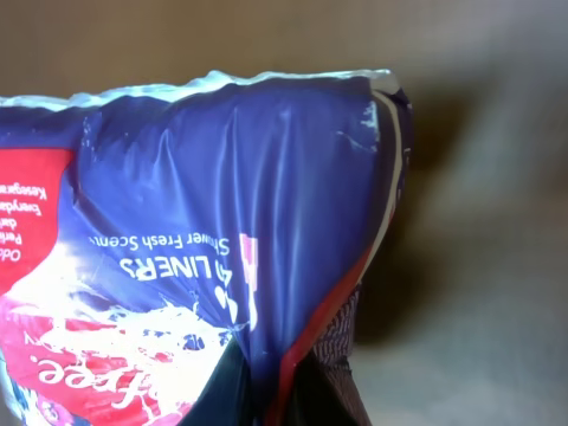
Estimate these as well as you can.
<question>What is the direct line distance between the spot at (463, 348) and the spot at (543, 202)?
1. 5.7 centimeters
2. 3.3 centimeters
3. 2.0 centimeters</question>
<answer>1</answer>
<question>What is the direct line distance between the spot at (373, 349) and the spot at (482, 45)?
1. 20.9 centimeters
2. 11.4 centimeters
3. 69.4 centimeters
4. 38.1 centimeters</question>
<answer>2</answer>
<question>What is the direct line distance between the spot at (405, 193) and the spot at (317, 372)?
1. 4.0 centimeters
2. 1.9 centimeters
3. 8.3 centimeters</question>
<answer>3</answer>
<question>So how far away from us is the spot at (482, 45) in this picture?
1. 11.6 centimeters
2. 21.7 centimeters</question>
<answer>1</answer>
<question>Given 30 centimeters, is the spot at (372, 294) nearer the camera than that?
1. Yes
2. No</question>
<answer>1</answer>
